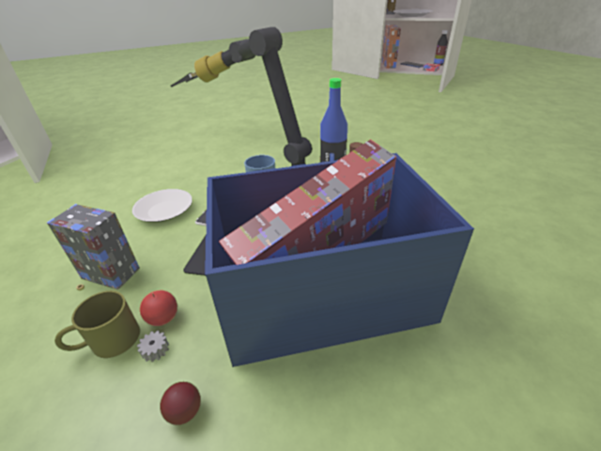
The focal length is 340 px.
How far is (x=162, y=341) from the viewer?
579 millimetres

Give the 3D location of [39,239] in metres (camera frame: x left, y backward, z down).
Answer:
(0.663, -0.854, 0.035)

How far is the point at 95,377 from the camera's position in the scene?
21.83 inches

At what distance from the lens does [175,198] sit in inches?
38.22

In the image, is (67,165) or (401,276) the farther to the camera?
(67,165)

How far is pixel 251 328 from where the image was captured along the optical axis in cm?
51.0

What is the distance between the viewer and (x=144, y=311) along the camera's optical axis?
59.7 centimetres

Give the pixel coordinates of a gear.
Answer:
[153,346]

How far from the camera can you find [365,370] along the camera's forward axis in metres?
0.548

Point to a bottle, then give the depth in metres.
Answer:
[333,126], 0.880 metres

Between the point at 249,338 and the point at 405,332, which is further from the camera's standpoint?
the point at 405,332

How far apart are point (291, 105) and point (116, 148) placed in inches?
30.32

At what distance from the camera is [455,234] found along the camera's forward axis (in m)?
0.481

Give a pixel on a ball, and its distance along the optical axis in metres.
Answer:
[180, 403], 0.465 metres

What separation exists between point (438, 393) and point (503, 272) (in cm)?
33.5

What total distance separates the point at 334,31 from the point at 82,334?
2069 millimetres

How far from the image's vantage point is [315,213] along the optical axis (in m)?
0.486

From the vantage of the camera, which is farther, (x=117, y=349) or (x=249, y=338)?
(x=117, y=349)

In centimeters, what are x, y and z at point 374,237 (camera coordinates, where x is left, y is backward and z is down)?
(-17.6, -80.2, 2.8)

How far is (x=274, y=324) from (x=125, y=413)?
261 mm

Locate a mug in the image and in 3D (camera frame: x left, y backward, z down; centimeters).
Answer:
[107, 334], at (31.7, -55.1, 18.0)
